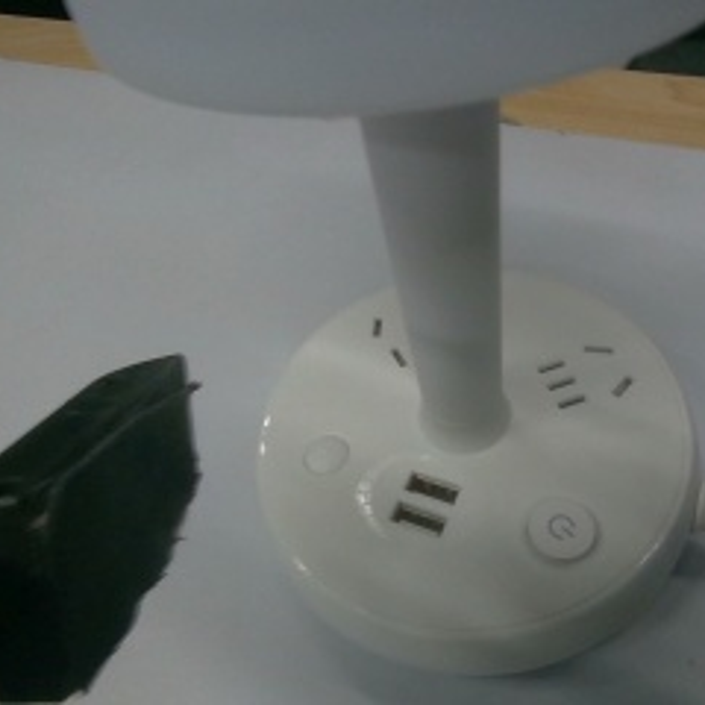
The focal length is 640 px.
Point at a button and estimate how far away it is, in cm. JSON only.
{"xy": [562, 521], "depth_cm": 14.8}
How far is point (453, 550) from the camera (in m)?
0.149
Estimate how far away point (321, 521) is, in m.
0.160
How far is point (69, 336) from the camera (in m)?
0.257
